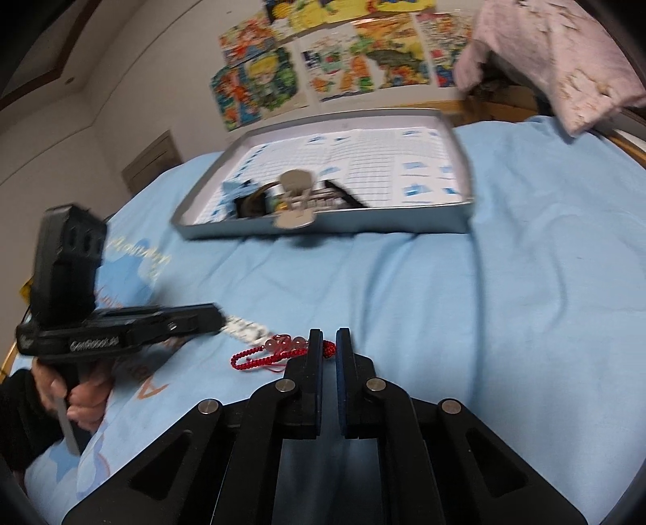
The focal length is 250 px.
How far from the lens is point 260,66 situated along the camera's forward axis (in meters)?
0.866

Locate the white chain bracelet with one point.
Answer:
[246, 329]

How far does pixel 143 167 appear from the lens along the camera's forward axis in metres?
1.486

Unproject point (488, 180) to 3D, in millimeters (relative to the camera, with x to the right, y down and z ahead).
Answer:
(158, -89, 190)

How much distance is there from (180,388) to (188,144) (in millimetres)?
1647

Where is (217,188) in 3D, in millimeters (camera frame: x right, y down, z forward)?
(-169, -132, 348)

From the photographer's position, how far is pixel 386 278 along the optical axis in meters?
0.147

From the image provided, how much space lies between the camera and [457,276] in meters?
0.129

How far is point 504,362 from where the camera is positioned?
0.233 ft

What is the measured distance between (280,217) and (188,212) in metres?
0.197

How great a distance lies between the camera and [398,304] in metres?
0.128

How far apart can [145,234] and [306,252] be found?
0.958ft

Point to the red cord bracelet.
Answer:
[283, 349]

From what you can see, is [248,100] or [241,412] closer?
[241,412]

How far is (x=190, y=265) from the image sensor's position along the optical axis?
0.801 feet

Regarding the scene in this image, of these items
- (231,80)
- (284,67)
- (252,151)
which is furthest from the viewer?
(231,80)

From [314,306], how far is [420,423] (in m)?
0.098

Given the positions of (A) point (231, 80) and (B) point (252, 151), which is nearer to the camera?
(B) point (252, 151)

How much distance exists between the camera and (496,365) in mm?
72
